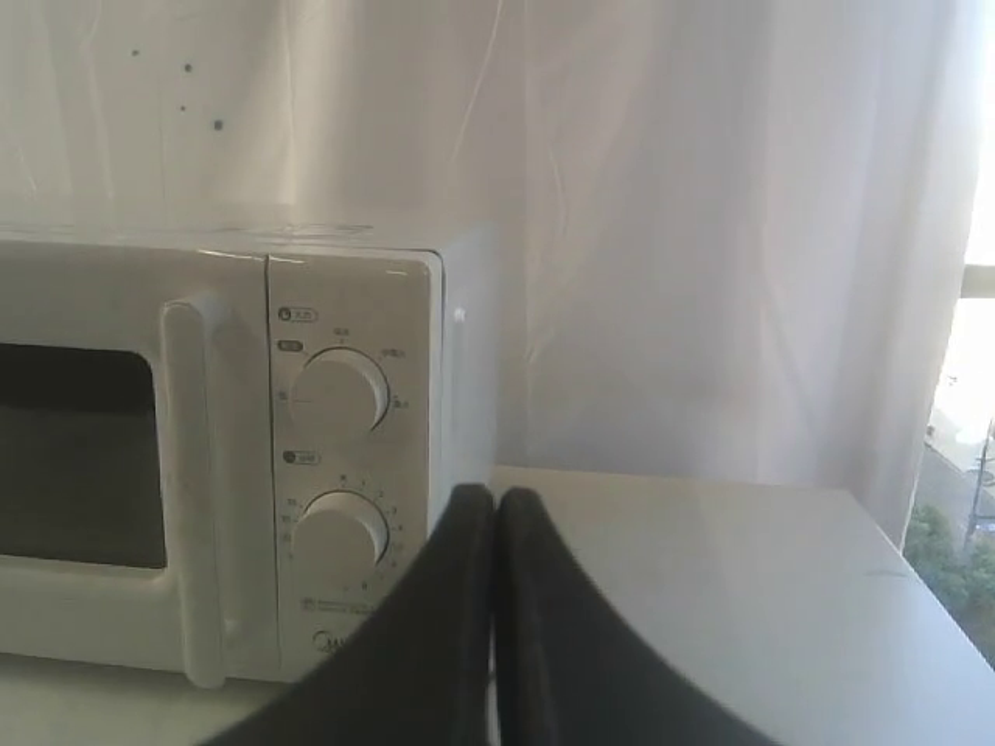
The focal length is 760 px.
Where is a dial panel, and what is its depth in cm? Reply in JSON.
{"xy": [345, 467], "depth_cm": 37.8}
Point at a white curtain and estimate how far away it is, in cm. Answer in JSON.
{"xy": [701, 232], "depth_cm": 73.7}
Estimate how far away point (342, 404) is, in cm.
35.5
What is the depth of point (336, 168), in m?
0.768
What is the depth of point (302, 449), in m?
0.376
